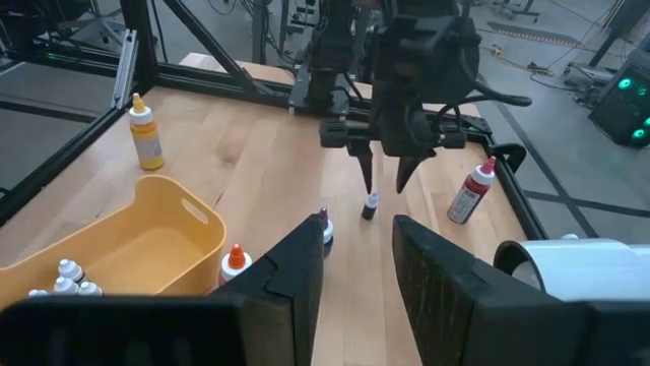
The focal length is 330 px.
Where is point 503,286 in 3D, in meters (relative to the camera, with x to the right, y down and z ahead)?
(0.034, 0.019, 0.061)

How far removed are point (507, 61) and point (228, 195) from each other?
435.1cm

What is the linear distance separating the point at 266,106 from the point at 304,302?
0.665m

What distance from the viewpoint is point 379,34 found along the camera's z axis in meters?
0.361

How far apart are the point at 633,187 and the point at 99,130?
10.137 ft

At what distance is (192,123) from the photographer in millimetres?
610

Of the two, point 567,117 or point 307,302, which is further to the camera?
point 567,117

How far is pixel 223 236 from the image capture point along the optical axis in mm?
341

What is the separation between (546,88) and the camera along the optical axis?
3511 millimetres

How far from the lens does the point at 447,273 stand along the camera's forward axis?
67mm

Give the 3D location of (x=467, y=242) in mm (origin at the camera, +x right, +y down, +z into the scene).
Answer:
(214, 89, 491)

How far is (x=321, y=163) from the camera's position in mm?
581

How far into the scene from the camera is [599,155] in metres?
2.580

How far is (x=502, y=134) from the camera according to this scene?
8.511 feet

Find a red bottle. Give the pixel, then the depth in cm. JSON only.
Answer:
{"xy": [472, 193], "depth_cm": 48.8}

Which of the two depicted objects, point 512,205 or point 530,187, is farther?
point 530,187

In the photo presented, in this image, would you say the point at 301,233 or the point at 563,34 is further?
the point at 563,34

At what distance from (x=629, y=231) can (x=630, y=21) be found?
9.410 feet
